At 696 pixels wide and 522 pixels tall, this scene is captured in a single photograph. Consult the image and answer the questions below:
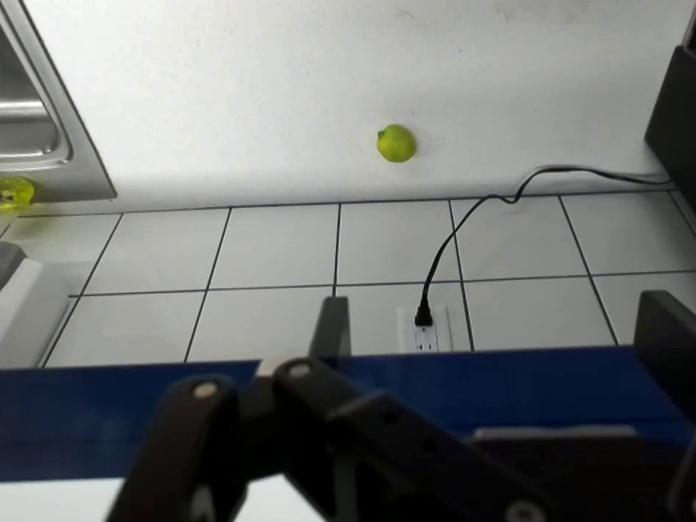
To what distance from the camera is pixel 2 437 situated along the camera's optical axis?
0.33 metres

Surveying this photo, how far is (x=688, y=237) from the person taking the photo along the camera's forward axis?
845mm

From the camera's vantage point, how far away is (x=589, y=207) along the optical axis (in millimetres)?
920

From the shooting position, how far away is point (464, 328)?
0.76 meters

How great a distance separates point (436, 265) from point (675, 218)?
433 mm

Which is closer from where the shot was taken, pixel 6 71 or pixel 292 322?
pixel 292 322

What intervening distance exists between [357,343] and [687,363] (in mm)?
645

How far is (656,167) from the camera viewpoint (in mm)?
906

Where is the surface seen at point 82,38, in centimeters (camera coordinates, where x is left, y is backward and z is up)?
(37.8, -79.4, 31.9)

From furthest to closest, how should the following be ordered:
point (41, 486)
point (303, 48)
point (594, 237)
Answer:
point (594, 237) → point (303, 48) → point (41, 486)

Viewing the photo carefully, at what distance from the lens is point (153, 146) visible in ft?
3.03

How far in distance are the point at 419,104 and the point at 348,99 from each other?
0.371 ft

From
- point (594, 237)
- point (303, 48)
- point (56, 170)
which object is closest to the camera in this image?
point (303, 48)

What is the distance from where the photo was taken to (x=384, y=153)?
861mm

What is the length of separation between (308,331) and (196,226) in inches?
13.08

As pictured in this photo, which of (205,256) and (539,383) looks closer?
(539,383)

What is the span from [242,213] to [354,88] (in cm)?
31.8

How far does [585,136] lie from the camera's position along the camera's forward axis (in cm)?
86.8

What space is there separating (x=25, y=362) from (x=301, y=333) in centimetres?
37.1

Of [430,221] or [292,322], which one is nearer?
[292,322]

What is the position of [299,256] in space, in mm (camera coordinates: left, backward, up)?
(80, -901, 7)

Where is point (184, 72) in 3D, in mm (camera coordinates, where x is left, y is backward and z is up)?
(244, -824, 284)

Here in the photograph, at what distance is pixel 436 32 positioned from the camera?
0.76 metres
